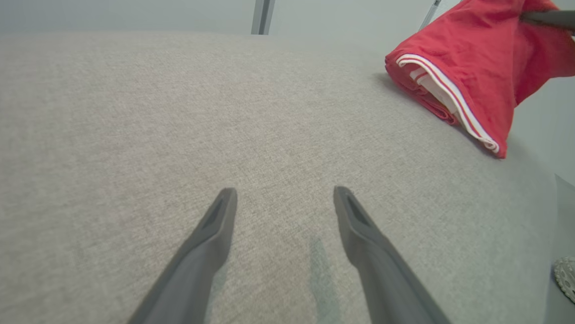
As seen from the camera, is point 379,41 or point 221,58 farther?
point 379,41

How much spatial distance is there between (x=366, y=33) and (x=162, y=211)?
1.114 m

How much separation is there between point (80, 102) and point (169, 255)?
0.121 meters

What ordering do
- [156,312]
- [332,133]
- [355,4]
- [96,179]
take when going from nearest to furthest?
[156,312], [96,179], [332,133], [355,4]

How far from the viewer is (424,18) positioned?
1.126 meters

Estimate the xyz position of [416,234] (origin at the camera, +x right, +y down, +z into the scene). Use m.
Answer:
(0.083, 0.047, 0.152)

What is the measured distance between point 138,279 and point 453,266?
0.173 metres

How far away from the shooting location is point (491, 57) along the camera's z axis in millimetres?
289

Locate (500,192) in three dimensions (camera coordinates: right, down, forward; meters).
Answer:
(0.214, 0.031, 0.234)

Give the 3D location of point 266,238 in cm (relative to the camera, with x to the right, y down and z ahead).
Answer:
(-1.0, 3.7, 11.7)

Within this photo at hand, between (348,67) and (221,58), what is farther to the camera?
(348,67)

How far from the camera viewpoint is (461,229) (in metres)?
0.172

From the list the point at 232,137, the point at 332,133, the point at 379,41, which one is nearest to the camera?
the point at 232,137

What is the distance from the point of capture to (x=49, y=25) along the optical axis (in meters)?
0.451

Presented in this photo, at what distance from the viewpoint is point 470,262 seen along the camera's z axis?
154mm

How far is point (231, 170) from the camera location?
14.2 centimetres

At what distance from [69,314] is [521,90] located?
49.2 centimetres

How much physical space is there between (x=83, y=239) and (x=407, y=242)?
164 millimetres

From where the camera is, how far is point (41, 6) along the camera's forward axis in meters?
0.432

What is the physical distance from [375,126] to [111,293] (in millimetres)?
226

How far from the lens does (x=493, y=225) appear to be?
19.1 centimetres

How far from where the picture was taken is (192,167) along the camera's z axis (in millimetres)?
135

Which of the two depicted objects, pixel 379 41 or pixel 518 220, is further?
pixel 379 41
